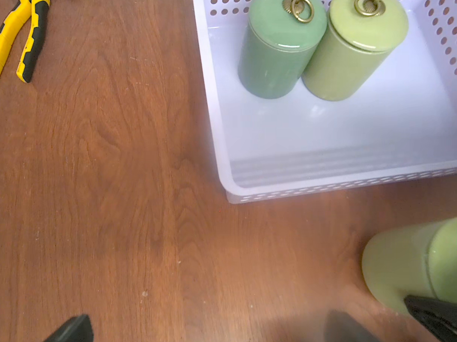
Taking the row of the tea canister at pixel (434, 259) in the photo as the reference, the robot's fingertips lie below it.
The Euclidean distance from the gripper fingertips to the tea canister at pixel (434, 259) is 18.2 cm.
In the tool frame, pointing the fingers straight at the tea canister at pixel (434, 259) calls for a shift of 16.0 cm right and 4.2 cm down.
